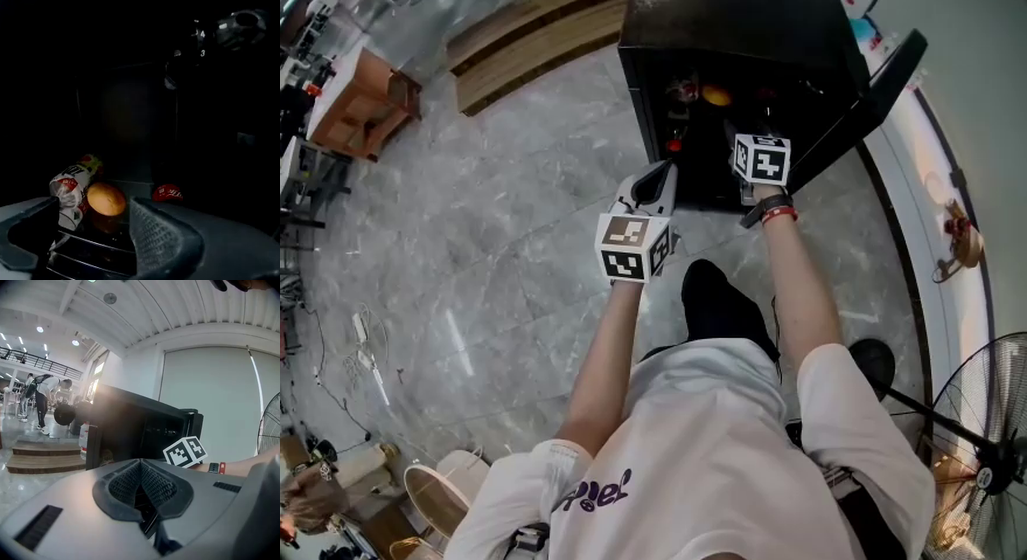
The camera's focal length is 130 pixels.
### The crumpled snack packet at (71, 192) — depth?
23.4 centimeters.

### The spot at (133, 128) is further than the spot at (160, 197) by how much?
13.3 centimeters.

### How far is the spot at (59, 174) from me, looking through this camera?
25.6 centimeters.

